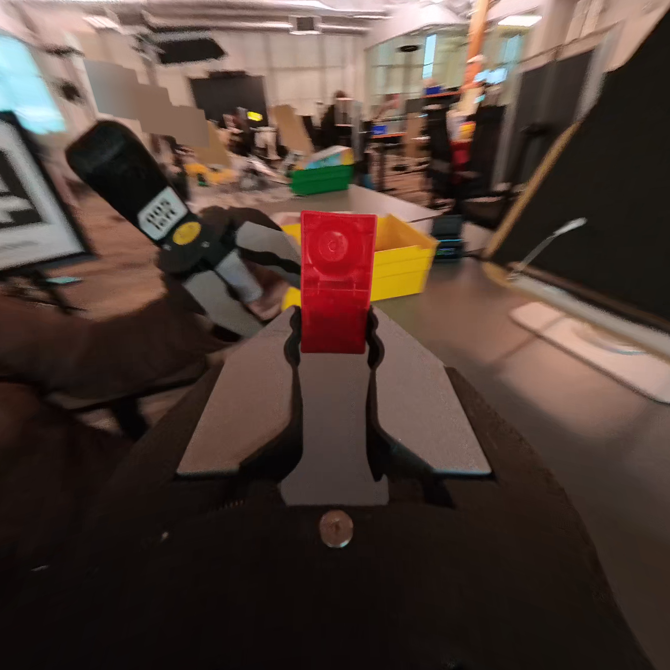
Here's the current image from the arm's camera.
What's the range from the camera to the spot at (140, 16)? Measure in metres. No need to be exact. Somewhere near 4.42 m.
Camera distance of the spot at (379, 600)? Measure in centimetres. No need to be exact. The spot at (379, 600) sits about 4 cm away.
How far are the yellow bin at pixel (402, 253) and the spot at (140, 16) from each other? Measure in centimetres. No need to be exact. Around 703 cm.
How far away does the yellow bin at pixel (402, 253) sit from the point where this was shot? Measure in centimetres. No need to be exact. I'd say 48 cm.
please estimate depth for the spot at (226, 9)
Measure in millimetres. The camera is 4846 mm from the spot at (226, 9).
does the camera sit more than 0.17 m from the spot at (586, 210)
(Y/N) Y
